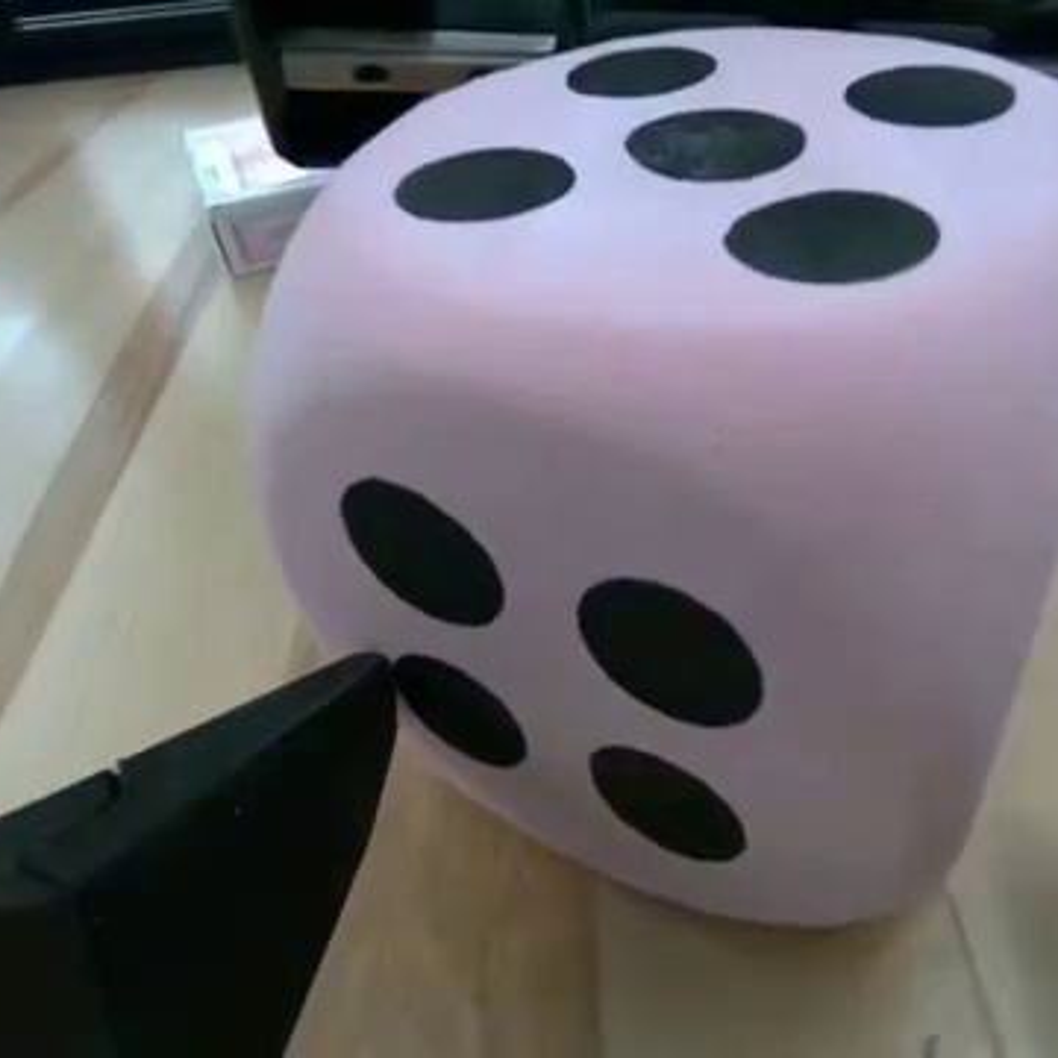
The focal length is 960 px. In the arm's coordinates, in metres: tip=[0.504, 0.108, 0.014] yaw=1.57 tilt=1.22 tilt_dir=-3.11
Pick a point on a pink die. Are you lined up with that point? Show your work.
Pink die: at (695, 333)
Spot straight below the gripper: (752, 694)
Error right in the picture ≈ -0.004 m
Error up in the picture ≈ -0.007 m (as if seen from straight overhead; perspective puts the point's pixel above the landing spot)
Picture right, in the arm's axes = (cos(yaw), sin(yaw)) = (cos(1.57), sin(1.57)) = (0.001, 1.000)
Picture up, in the arm's axes = (-sin(yaw), cos(yaw)) = (-1.000, 0.001)
Move = error right × picture right + error up × picture up = -0.004 × (0.001, 1.000) + (-0.007) × (-1.000, 0.001) = (0.007, -0.004) m
Target = tip + move = (0.504, 0.108) + (0.007, -0.004) = (0.511, 0.104) m
Distance to move = √(0.007² + (-0.004)²) = 0.008 m
Lined up (within 0.02 m)? 0.008 < 0.02, so yes
